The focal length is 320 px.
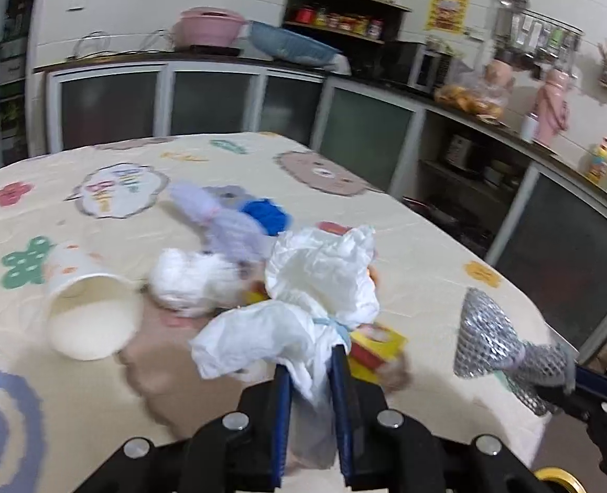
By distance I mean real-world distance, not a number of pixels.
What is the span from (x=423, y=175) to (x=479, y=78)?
0.585 m

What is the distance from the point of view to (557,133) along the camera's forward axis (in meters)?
1.110

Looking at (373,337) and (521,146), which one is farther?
(521,146)

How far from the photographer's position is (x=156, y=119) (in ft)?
3.957

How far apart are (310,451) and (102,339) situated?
0.188 meters

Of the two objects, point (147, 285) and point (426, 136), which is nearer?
point (147, 285)

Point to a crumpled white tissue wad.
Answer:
[310,306]

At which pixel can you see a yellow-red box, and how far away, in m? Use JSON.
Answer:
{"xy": [375, 343], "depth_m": 0.213}

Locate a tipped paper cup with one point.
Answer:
(92, 311)

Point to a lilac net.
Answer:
(226, 225)

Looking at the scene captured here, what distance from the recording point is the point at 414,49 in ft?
4.244

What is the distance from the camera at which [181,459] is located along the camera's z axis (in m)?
0.065

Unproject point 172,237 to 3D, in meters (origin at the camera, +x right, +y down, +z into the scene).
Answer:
(-0.147, -0.013, 0.341)

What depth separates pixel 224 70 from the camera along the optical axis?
1.265 m

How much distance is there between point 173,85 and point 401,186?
1120 millimetres

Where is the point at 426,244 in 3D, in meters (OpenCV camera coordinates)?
(0.183, -0.005, 0.457)

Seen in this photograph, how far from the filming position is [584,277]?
85.8 centimetres

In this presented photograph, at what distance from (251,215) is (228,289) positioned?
134mm

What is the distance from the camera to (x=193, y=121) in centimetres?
132.8

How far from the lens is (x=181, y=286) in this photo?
0.232 meters
